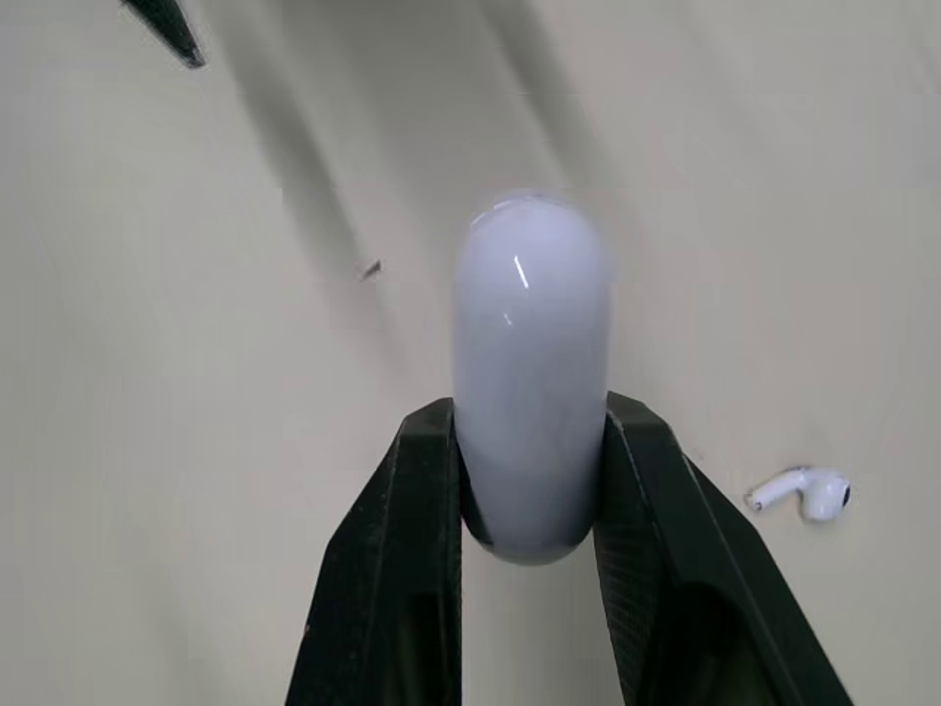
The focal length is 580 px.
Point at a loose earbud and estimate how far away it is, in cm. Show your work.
Position in the image: (822, 496)
Endpoints: (762, 484), (848, 500)
Span in pixels = sqrt((848 - 762)^2 + (500 - 484)^2) = 87 px
Physical span: about 2.8 cm
Distance = focal length * physical span / span in pixels = 580 * 2.8 / 87 = 18.7 cm
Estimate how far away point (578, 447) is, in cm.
7.5
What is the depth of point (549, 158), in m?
0.194
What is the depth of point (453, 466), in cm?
7.1
